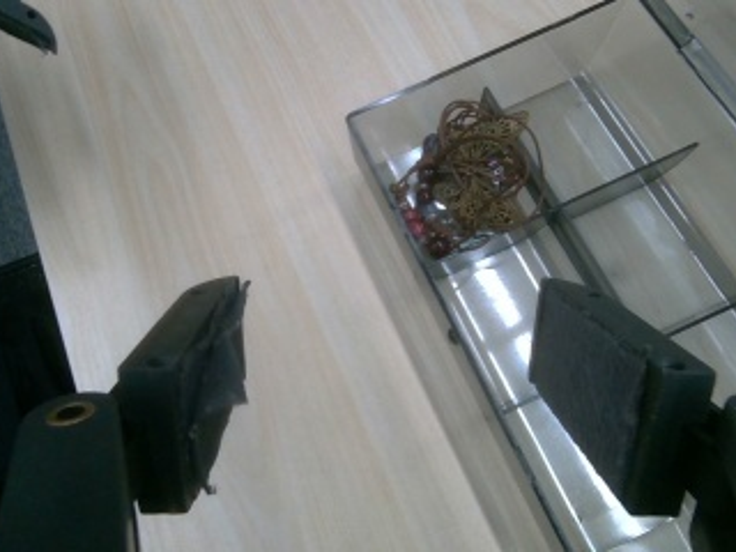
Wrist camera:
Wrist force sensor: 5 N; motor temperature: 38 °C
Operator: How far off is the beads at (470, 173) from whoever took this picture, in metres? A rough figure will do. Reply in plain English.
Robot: The depth at the beads at (470, 173) is 0.21 metres.
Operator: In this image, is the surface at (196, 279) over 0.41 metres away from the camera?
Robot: no
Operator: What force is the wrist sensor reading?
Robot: The wrist force sensor reads 5 N.
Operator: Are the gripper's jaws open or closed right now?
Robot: Open
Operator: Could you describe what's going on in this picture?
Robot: A dark two-fingered gripper is held over a pale wood-grain surface, next to a clear, smoky plastic tray divided into compartments. One corner compartment holds a tangled bundle of brown cord, reddish beads and bronze-coloured filigree pieces. The other compartments in view look empty.
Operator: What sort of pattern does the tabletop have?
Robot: A light wood grain
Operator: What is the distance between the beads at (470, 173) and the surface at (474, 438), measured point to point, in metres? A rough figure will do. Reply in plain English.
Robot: A string stretched from the beads at (470, 173) to the surface at (474, 438) would measure 0.11 metres.
